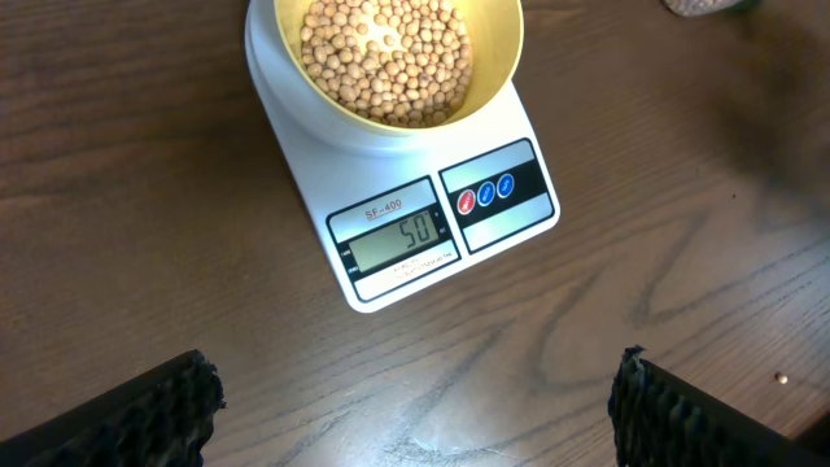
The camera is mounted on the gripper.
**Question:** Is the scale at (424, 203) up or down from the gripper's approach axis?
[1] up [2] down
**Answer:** 2

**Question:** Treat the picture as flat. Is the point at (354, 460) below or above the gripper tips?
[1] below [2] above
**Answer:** 1

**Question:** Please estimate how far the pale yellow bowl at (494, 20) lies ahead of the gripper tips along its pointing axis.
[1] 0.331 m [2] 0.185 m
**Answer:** 2

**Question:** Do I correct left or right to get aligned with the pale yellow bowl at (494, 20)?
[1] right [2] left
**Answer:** 1

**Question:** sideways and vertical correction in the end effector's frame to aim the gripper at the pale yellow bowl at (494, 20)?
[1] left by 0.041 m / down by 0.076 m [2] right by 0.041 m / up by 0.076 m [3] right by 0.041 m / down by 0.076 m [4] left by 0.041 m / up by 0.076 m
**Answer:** 2

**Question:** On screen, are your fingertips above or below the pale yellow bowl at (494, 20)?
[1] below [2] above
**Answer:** 1

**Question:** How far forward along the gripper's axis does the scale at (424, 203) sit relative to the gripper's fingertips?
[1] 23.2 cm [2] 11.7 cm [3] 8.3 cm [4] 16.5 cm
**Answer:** 4

